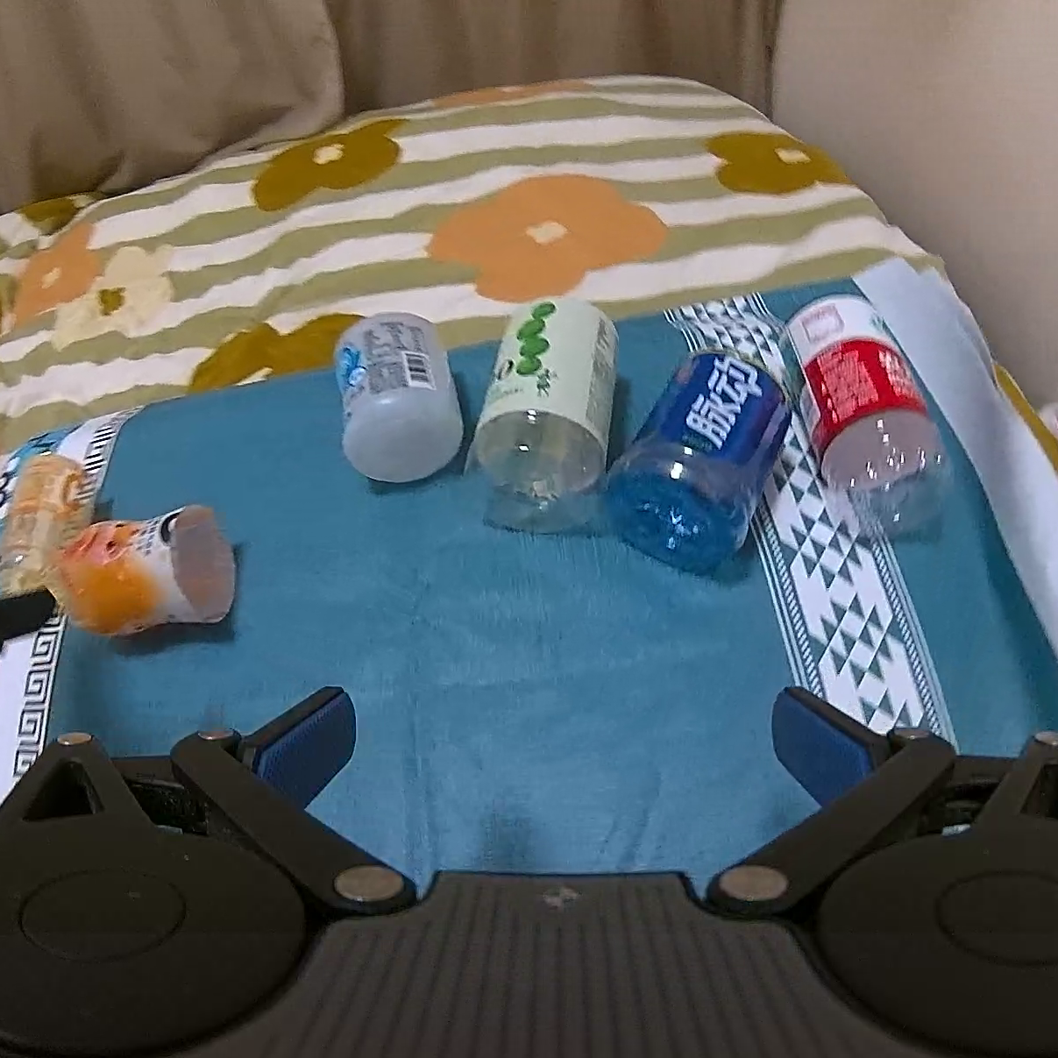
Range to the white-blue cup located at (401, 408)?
11.6 inches

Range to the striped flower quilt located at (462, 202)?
31.8 inches

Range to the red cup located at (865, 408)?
10.9 inches

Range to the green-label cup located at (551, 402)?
11.0 inches

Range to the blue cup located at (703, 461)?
10.2 inches

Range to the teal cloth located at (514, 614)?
11.7 inches

